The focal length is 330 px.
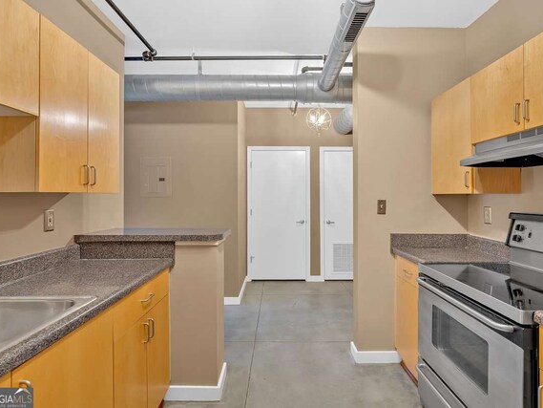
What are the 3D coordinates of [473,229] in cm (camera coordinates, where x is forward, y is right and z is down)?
(255, 160, 20)

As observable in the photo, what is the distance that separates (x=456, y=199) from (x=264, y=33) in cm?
210

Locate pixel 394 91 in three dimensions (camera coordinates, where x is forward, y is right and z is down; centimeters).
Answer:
(262, 99, -91)

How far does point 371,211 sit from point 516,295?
128 centimetres

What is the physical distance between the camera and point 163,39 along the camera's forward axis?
9.67 feet

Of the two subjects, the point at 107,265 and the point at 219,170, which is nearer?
the point at 107,265

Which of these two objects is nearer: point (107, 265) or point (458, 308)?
point (458, 308)

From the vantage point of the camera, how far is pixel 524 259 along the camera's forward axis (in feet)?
6.13

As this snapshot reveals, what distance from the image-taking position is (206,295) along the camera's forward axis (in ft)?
6.90

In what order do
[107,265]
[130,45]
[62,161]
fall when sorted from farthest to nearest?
[130,45] > [107,265] > [62,161]

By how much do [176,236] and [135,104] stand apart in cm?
266

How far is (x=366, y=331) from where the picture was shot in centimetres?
262

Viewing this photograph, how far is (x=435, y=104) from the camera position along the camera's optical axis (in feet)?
8.16

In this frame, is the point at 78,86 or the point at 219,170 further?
the point at 219,170

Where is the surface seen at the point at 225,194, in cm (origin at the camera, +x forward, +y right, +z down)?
(409, -57, -12)

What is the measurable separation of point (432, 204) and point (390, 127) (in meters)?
0.71

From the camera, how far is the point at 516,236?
6.29 feet

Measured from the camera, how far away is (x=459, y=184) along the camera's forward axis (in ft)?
7.33

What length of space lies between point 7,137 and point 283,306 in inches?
128

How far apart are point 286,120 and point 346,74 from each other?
1698 mm

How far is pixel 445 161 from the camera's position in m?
2.37

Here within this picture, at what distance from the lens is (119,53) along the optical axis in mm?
2712

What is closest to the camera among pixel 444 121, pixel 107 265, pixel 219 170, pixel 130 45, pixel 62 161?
pixel 62 161
